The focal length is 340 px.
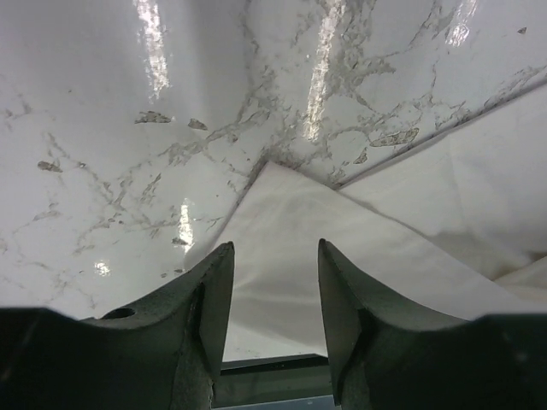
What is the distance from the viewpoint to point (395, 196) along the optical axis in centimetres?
21.5

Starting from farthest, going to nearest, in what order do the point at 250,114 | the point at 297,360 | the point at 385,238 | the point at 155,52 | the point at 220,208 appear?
the point at 297,360, the point at 385,238, the point at 220,208, the point at 250,114, the point at 155,52

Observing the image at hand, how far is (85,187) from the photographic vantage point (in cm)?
18.1

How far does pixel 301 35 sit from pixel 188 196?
106mm

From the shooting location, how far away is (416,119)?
177 mm

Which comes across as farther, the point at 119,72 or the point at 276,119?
the point at 276,119

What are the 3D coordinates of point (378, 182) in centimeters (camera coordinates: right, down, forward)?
(6.0, -1.4, 20.2)

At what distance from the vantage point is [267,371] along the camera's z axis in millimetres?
413

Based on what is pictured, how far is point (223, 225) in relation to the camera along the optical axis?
21.6 cm

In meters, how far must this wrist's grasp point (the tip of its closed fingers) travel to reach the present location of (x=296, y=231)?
0.081

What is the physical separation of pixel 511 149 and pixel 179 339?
217 mm

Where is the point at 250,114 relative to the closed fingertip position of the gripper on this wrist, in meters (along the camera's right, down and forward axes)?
(-0.012, -0.063, 0.013)

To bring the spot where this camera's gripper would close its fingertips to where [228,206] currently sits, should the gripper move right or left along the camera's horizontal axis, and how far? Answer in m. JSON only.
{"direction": "left", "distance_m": 0.029}

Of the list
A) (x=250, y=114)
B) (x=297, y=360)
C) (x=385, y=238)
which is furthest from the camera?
(x=297, y=360)

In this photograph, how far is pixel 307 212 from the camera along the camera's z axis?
21.6 cm

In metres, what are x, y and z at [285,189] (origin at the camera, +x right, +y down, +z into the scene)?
(0.004, -0.010, 0.200)

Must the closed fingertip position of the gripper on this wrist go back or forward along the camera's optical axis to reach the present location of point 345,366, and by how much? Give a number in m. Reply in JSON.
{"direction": "back", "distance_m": 0.060}

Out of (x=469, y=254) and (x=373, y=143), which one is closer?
(x=373, y=143)

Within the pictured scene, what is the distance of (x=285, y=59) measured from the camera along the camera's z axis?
0.145m

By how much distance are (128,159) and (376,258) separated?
192 millimetres

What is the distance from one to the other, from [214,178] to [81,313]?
7.12 inches

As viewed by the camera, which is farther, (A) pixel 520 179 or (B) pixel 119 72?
(A) pixel 520 179

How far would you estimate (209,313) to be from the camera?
0.096 metres

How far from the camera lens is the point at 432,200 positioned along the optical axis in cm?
22.5

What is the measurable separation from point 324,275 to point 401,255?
6.13 inches

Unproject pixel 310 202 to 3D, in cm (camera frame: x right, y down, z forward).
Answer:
(2.0, -0.2, 21.0)

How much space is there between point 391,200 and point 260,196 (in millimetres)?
86
